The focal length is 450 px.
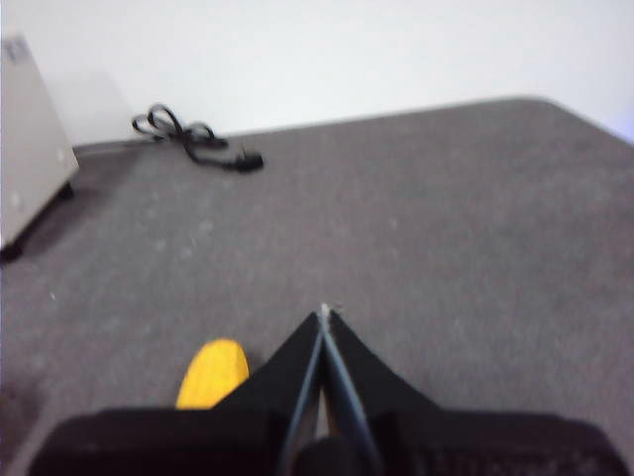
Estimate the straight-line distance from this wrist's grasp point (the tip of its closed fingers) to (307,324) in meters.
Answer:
0.016

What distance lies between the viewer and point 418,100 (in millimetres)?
759

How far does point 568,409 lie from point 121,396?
281mm

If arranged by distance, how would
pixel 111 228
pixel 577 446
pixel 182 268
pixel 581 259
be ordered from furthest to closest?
pixel 111 228, pixel 182 268, pixel 581 259, pixel 577 446

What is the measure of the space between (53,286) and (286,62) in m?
0.472

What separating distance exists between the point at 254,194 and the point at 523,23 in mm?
515

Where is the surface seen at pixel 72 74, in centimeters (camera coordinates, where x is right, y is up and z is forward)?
(-38.2, 24.5, 68.0)

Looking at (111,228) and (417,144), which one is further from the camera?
(417,144)

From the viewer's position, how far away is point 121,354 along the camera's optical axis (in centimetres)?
33.5

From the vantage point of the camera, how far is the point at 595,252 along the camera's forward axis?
0.383m

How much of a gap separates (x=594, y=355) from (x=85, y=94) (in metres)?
0.743

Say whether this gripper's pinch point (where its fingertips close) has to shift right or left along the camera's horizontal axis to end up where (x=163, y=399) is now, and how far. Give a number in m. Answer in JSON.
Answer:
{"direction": "left", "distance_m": 0.106}

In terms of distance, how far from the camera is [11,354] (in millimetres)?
345

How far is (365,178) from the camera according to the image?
55.1 cm

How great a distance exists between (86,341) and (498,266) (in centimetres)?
34.0

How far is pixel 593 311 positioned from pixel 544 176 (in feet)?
0.751

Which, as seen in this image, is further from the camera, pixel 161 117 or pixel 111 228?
pixel 161 117

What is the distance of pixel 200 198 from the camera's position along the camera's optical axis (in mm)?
552

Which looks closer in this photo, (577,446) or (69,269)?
(577,446)

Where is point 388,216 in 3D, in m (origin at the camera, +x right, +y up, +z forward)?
(0.067, 0.021, 0.469)

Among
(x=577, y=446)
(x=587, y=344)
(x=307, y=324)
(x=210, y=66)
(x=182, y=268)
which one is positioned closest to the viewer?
(x=577, y=446)

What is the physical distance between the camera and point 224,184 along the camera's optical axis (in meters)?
0.581

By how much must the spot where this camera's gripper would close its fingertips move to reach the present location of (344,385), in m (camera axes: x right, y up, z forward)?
(0.004, -0.005, -0.042)

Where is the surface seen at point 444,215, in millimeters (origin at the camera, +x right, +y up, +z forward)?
(123, 21, 460)

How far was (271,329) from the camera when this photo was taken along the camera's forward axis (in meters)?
0.341

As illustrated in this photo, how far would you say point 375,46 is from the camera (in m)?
0.706

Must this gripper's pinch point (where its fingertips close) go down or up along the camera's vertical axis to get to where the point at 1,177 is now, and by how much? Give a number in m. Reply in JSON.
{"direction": "up", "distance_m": 0.085}
